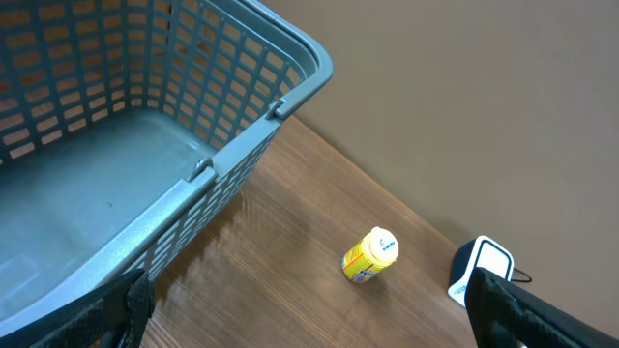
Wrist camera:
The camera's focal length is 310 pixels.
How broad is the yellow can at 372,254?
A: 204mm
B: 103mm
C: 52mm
C

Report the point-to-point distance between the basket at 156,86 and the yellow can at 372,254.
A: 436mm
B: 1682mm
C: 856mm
A

